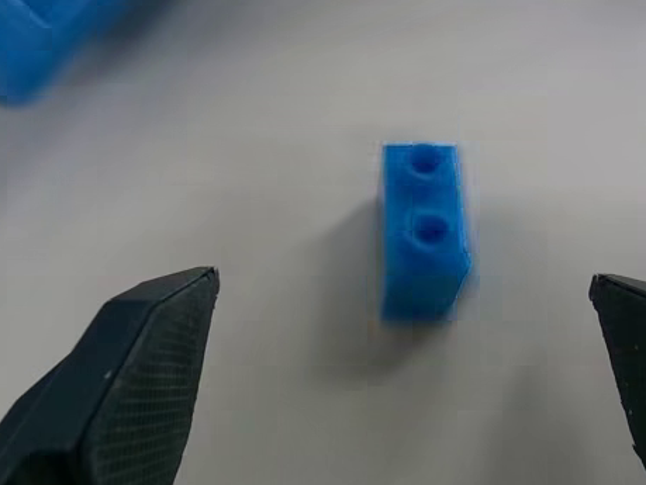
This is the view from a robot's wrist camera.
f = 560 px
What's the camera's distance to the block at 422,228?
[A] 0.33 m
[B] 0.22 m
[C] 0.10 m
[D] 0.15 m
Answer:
C
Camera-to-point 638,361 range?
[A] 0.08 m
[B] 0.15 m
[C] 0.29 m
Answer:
A
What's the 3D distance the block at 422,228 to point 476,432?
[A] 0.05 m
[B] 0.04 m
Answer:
B
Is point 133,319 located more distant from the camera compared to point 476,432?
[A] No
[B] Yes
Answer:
A
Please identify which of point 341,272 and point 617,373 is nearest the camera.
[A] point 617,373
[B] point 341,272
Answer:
A
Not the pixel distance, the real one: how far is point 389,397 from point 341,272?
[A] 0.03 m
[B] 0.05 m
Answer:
A
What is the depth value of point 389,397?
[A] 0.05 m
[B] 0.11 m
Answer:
B
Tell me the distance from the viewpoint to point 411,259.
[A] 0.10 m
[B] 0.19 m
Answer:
A
